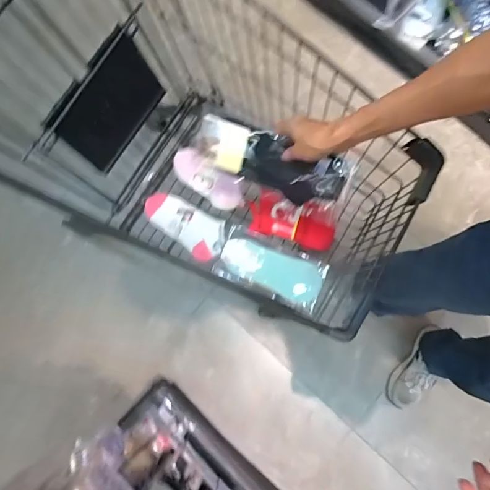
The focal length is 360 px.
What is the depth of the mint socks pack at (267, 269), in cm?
76.1
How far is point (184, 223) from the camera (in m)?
0.764
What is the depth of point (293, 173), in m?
0.597
